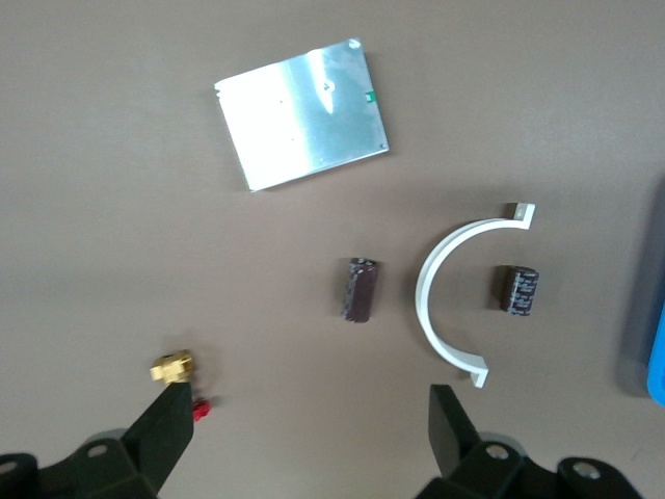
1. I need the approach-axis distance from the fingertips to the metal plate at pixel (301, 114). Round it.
8 in more.
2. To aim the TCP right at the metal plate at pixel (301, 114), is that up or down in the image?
The gripper should go up.
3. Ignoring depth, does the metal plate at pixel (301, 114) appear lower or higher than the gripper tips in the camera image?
In the camera image, the metal plate at pixel (301, 114) appears higher than the gripper tips.
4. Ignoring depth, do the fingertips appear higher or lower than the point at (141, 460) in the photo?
In the photo, the fingertips appear higher than the point at (141, 460).
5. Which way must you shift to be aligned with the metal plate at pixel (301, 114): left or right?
left
